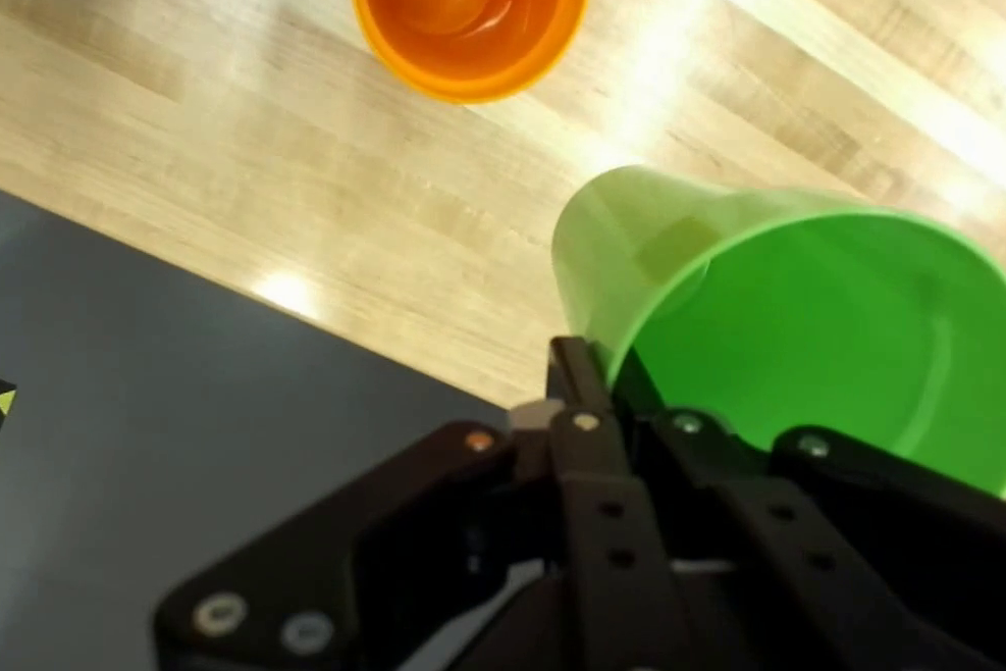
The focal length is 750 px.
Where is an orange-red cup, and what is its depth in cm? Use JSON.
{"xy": [468, 8], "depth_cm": 41.2}
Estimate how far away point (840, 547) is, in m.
0.090
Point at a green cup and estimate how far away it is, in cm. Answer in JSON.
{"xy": [808, 309], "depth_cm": 21.8}
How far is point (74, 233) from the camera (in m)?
1.435
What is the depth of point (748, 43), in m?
0.468
